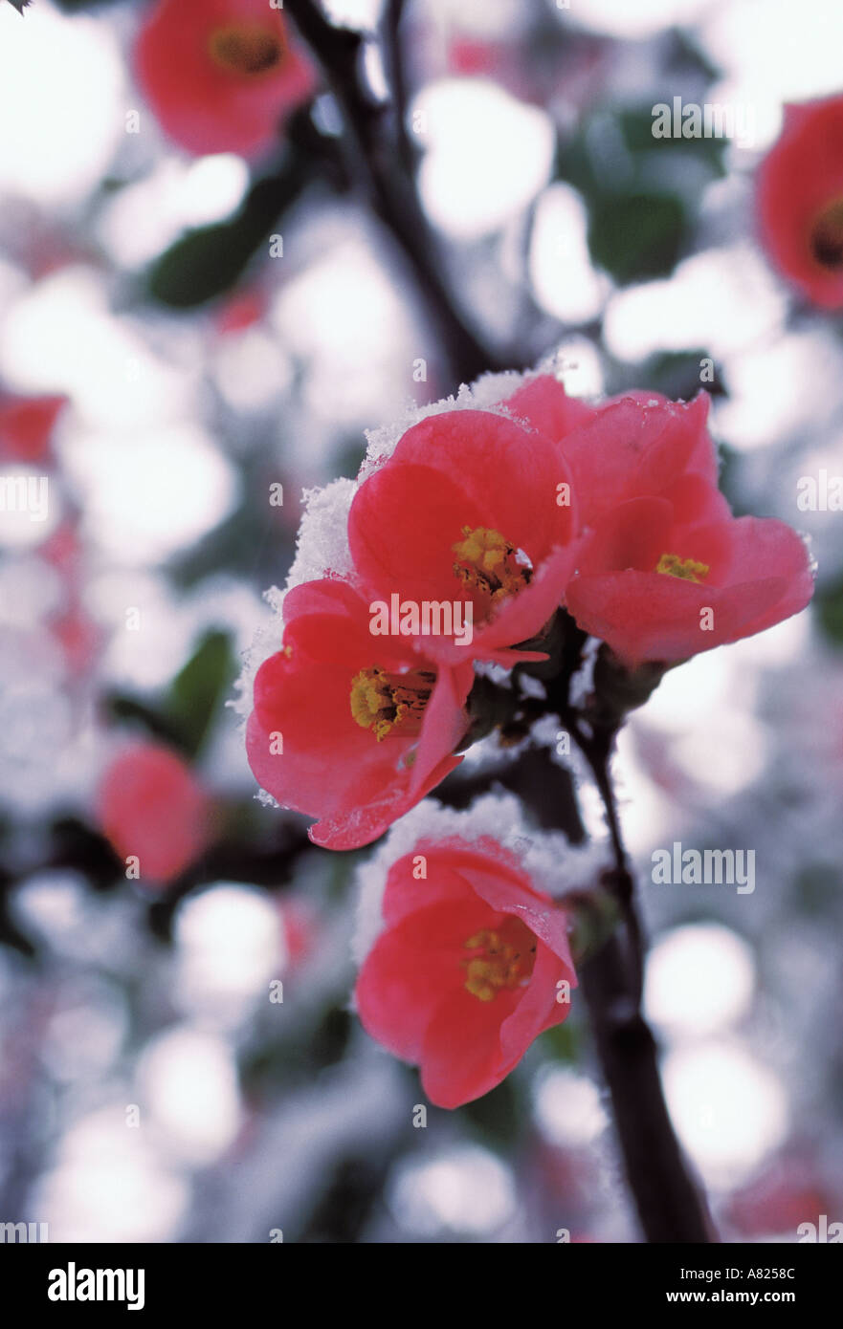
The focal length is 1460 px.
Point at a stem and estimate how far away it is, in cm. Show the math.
Pixel: (637, 1049)
Edge pixels: (577, 726), (665, 1240)
Apparent size = √((665 - 577)² + (1240 - 726)²) = 521 px
True size ≈ 8.0 cm
Distance from the camera = focal length × true size / apparent size = 1460 × 8.0 / 521 = 22.4 cm
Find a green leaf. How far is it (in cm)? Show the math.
Pixel: (225, 242)
Edge pixels: (160, 302), (307, 167)
Apparent size = √((307 - 160)² + (302 - 167)²) = 200 px
True size ≈ 4.1 cm
Distance from the camera = focal length × true size / apparent size = 1460 × 4.1 / 200 = 29.9 cm
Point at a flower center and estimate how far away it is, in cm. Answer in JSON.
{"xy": [490, 564], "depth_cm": 17.0}
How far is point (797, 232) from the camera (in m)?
0.32
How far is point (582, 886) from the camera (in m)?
0.20
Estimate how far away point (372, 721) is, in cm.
17.0
